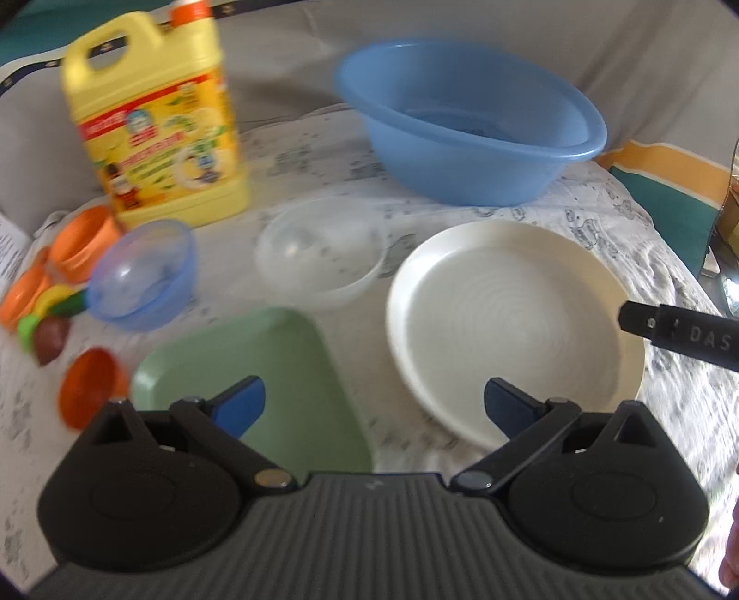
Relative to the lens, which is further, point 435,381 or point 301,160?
point 301,160

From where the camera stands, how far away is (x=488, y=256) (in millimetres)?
265

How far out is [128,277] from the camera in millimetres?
238

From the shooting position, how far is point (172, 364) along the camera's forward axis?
0.686 ft

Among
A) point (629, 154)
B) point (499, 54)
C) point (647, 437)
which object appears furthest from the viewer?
point (629, 154)

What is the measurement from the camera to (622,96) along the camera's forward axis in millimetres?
343

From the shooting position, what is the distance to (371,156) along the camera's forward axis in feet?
1.187

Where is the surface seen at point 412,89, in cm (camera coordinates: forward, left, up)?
(36.8, -4.8, 25.5)

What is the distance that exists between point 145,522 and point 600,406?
237 millimetres

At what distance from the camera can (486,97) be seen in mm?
366

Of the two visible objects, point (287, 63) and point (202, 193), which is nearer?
point (202, 193)

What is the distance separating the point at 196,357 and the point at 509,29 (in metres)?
0.497

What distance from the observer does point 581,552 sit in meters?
0.035

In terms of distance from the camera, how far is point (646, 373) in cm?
18.9

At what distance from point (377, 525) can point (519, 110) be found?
1.443ft

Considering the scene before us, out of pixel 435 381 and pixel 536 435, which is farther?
pixel 435 381

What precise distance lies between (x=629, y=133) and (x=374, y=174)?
402mm

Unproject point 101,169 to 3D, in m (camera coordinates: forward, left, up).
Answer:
(0.227, 0.251, 0.117)

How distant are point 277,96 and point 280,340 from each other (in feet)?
1.010

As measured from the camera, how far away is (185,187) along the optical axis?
26.6 centimetres

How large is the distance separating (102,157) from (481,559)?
355 millimetres

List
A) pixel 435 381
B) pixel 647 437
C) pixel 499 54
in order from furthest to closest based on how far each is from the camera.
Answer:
pixel 499 54
pixel 435 381
pixel 647 437

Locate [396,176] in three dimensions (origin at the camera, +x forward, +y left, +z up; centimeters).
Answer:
(31.7, -2.3, 11.5)
